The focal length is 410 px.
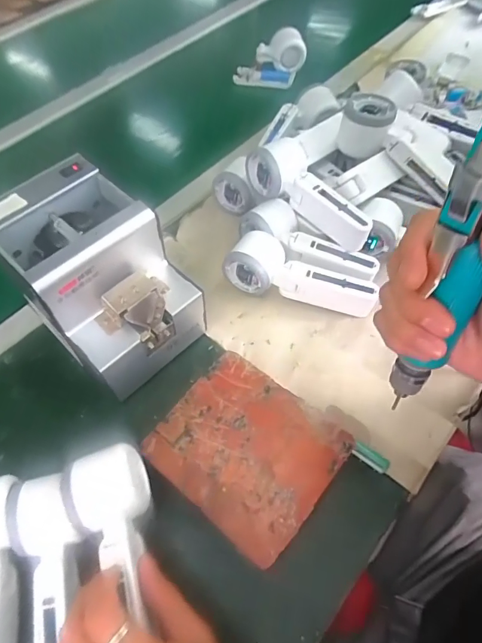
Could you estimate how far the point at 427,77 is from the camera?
68.8 centimetres

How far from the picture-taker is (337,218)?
0.452 m

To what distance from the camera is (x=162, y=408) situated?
40.8cm

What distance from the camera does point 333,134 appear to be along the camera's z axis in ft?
1.741

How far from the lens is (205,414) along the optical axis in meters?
0.367

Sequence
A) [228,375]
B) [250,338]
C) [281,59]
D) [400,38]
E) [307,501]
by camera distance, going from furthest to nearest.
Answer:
[400,38] → [281,59] → [250,338] → [228,375] → [307,501]

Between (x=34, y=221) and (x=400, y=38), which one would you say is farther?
(x=400, y=38)

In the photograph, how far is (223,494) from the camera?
0.330 meters

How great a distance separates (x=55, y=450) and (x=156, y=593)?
177 millimetres

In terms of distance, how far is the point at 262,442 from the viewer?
1.163 feet

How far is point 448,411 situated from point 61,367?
0.388 meters

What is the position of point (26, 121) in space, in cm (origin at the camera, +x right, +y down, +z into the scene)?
(-35.0, -32.5, 65.4)

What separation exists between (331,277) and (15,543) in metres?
0.380

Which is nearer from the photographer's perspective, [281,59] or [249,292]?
[249,292]

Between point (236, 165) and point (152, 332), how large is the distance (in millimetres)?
286

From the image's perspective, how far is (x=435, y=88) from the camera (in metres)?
0.700

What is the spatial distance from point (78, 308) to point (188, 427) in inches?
5.85

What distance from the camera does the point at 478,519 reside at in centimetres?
48.7

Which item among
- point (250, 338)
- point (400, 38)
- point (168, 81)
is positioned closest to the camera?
point (250, 338)

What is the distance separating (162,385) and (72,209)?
19.6 cm

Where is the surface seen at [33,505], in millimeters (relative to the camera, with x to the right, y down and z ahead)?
(-173, 154, 327)

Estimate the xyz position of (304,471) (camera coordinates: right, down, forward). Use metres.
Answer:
(0.052, 0.125, 0.342)

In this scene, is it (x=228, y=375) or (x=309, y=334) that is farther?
(x=309, y=334)
